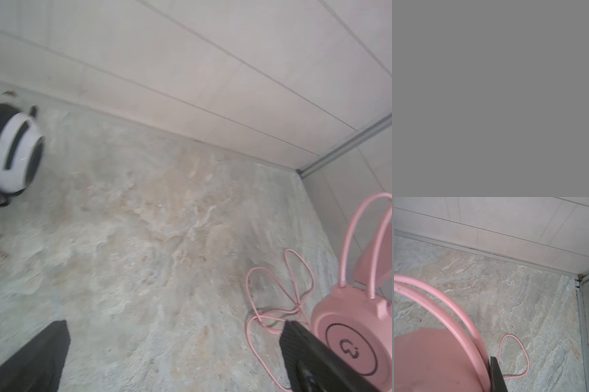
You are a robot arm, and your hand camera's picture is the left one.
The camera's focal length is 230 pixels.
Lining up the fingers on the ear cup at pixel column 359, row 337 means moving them 19.8 cm to the right and 13.8 cm down.
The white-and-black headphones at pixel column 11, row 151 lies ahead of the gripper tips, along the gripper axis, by 19.1 cm.
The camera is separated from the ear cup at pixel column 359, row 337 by 23.8 cm.
